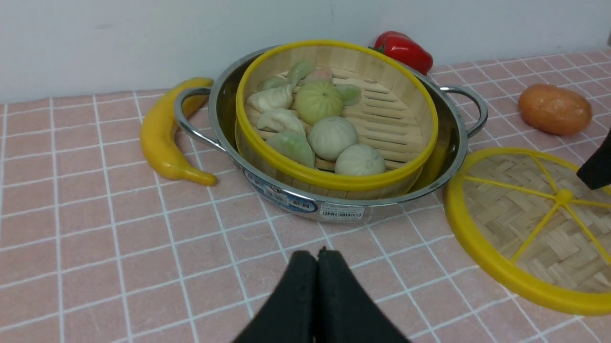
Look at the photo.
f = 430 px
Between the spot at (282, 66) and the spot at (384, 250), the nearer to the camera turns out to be the spot at (384, 250).
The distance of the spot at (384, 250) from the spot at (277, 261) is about 10.7 centimetres.
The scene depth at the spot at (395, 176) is 40.1 centimetres.
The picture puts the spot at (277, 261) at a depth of 39.8 centimetres.
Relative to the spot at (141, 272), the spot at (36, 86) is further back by 12.8 centimetres.
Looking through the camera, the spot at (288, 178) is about 39.1 centimetres away.
